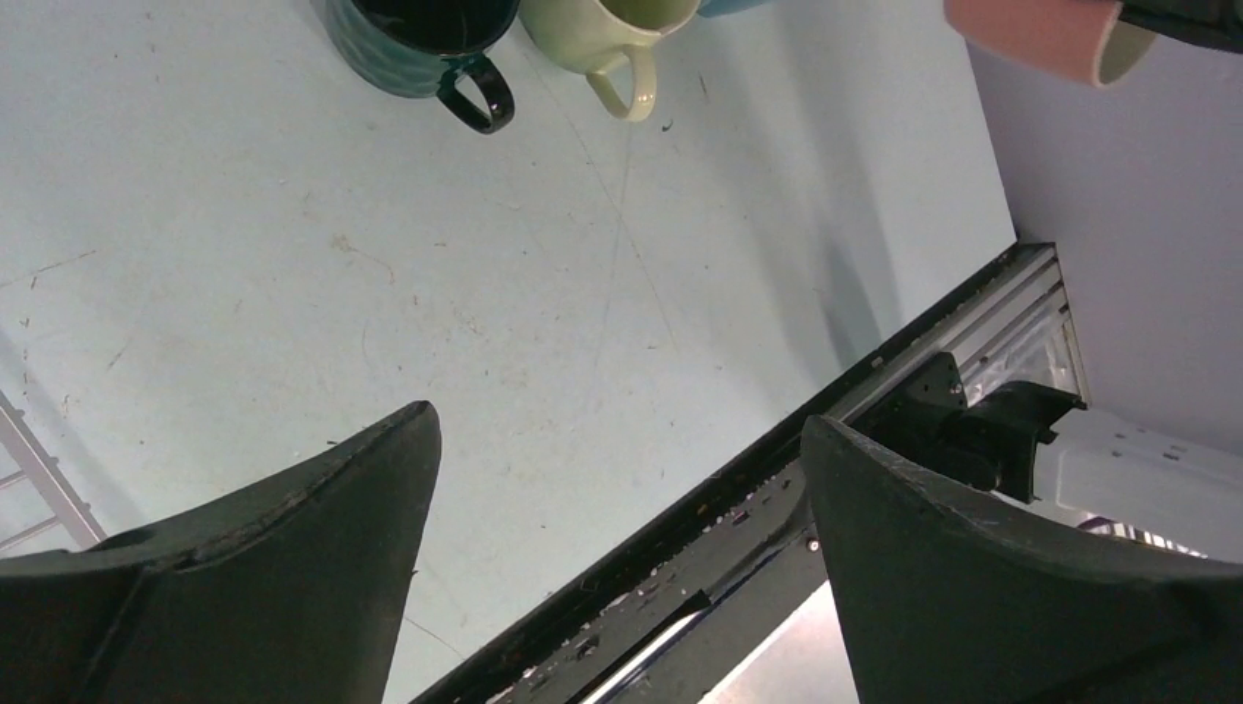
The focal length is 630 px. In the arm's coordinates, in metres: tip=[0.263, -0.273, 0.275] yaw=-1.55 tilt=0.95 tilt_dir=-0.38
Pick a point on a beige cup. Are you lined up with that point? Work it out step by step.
Beige cup: at (592, 35)
Going straight down, the gripper lands at: (417, 372)
Gap right in the image ≈ 0.087 m
Gap up in the image ≈ 0.192 m
Image right, in the arm's axes = (cos(yaw), sin(yaw)) = (cos(-1.55), sin(-1.55)) = (0.021, -1.000)
Image up, in the arm's axes = (-sin(yaw), cos(yaw)) = (1.000, 0.021)
Move = gap right × image right + gap up × image up = 0.087 × (0.021, -1.000) + 0.192 × (1.000, 0.021) = (0.194, -0.083) m
New position = tip + move = (0.263, -0.273) + (0.194, -0.083) = (0.457, -0.356) m
Length of the move = √(0.194² + (-0.083)²) = 0.211 m
Lined up (within 0.02 m)? 0.211 ≥ 0.02, so no
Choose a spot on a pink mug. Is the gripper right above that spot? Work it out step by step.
Pink mug: at (1067, 37)
Going straight down, the gripper lands at: (417, 372)
Gap right in the image ≈ 0.304 m
Gap up in the image ≈ 0.180 m
Image right, in the arm's axes = (cos(yaw), sin(yaw)) = (cos(-1.55), sin(-1.55)) = (0.021, -1.000)
Image up, in the arm's axes = (-sin(yaw), cos(yaw)) = (1.000, 0.021)
Move = gap right × image right + gap up × image up = 0.304 × (0.021, -1.000) + 0.180 × (1.000, 0.021) = (0.186, -0.300) m
New position = tip + move = (0.263, -0.273) + (0.186, -0.300) = (0.449, -0.573) m
Length of the move = √(0.186² + (-0.300)²) = 0.353 m
Lined up (within 0.02 m)? 0.353 ≥ 0.02, so no
